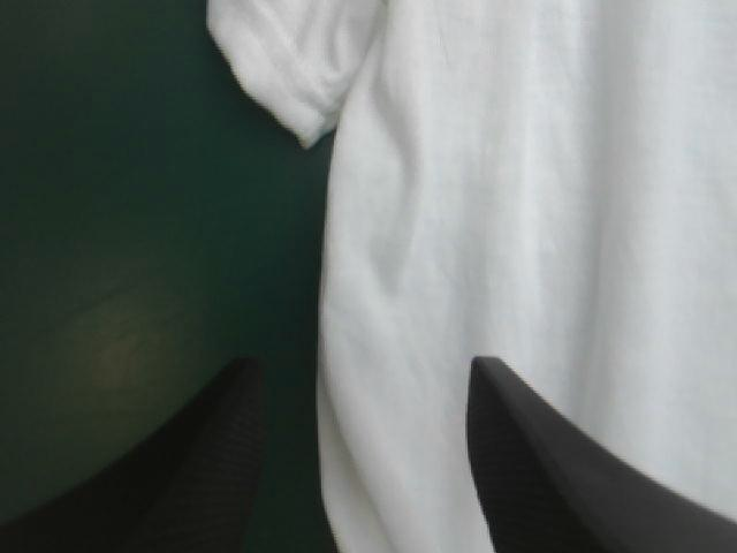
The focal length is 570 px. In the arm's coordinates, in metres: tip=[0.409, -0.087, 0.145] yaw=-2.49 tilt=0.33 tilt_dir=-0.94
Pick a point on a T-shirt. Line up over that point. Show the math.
T-shirt: pixel (533, 183)
Spot straight below the gripper: (367, 343)
Gap right in the image ≈ 0.053 m
Gap up in the image ≈ 0.048 m
Image right, in the arm's axes = (cos(yaw), sin(yaw)) = (cos(-2.49), sin(-2.49)) = (-0.795, -0.606)
Image up, in the arm's axes = (-sin(yaw), cos(yaw)) = (0.606, -0.795)
Move = gap right · image right + gap up · image up = 0.053 · (-0.795, -0.606) + 0.048 · (0.606, -0.795) = (-0.013, -0.070) m
Target = tip + move = (0.409, -0.087) + (-0.013, -0.070) = (0.396, -0.157) m
Distance to move = √((-0.013)² + (-0.070)²) = 0.071 m
Already lined up (within 0.02 m)? 0.071 ≥ 0.02, so no
